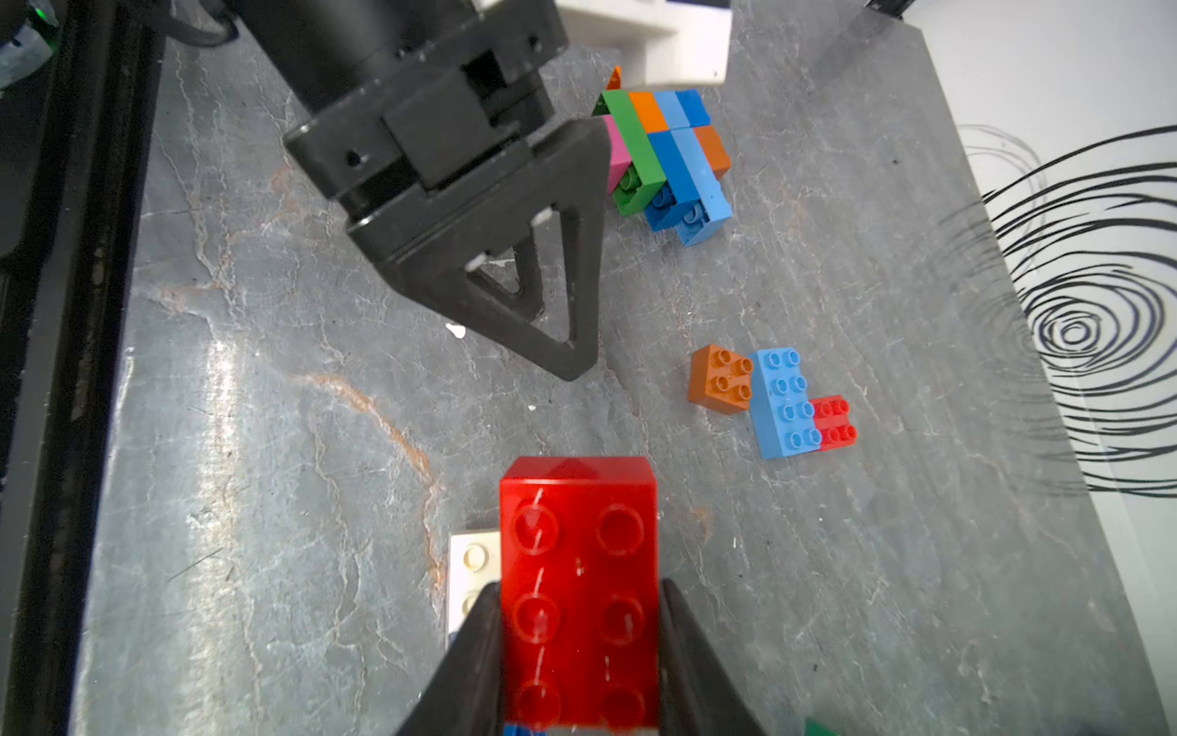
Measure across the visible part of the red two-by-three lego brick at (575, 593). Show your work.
True span ≈ 3.1 cm
Opposite edges: (501, 594), (657, 592)
Span in pixels = sqrt((657 - 501)^2 + (594 - 592)^2) = 156 px
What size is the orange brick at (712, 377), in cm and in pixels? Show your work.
True span ≈ 3.7 cm
Opposite edges: (691, 375), (750, 383)
Span in pixels = sqrt((750 - 691)^2 + (383 - 375)^2) = 60 px
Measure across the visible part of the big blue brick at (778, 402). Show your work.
True span ≈ 3.8 cm
Opposite edges: (749, 410), (806, 395)
Span in pixels = sqrt((806 - 749)^2 + (410 - 395)^2) = 59 px
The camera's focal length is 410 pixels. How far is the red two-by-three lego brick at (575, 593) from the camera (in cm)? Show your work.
Distance = focal length * true span / span in pixels = 410 * 3.1 / 156 = 8.1 cm
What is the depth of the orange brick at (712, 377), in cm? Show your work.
Distance = focal length * true span / span in pixels = 410 * 3.7 / 60 = 25.3 cm
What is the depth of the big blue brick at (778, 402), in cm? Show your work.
Distance = focal length * true span / span in pixels = 410 * 3.8 / 59 = 26.4 cm
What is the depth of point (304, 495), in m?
0.180
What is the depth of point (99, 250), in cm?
17.9
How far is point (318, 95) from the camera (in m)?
0.103
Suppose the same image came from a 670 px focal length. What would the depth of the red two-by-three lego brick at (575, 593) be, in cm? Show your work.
Distance = focal length * true span / span in pixels = 670 * 3.1 / 156 = 13.3 cm
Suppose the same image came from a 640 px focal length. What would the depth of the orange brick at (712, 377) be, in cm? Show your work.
Distance = focal length * true span / span in pixels = 640 * 3.7 / 60 = 39.5 cm
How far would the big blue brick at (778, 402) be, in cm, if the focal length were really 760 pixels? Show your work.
Distance = focal length * true span / span in pixels = 760 * 3.8 / 59 = 48.9 cm
